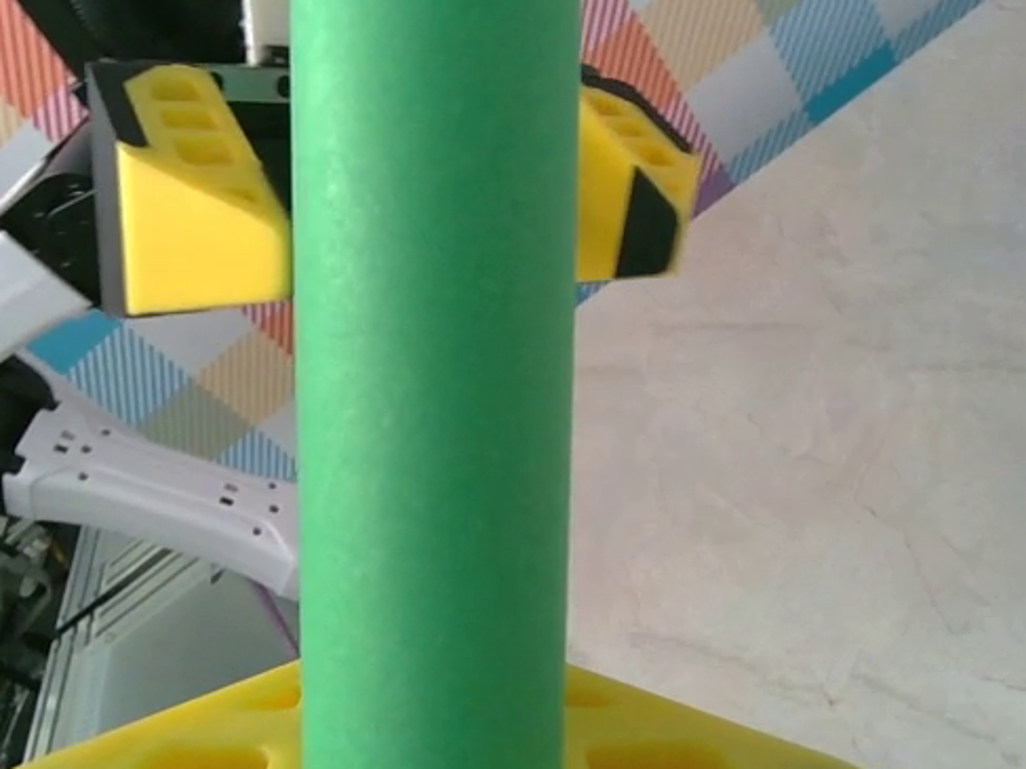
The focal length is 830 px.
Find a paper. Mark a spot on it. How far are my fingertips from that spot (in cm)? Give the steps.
Where the fingertips would meet: pixel (424, 694), depth ≈ 9.3 cm
Paper: pixel (432, 359), depth ≈ 4.7 cm
Ahead = object depth − fingertip depth = 4.7 − 9.3 = -4.6 cm
Right of the fingertips ≈ 0.0 cm
Down from the fingertips ≈ -3.6 cm
Distance = √(ahead² + right² + down²) = √((-4.6)² + 0.0² + (-3.6)²) = 5.8 cm
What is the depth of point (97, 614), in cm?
97.2
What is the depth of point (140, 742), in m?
0.070
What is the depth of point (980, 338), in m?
0.491
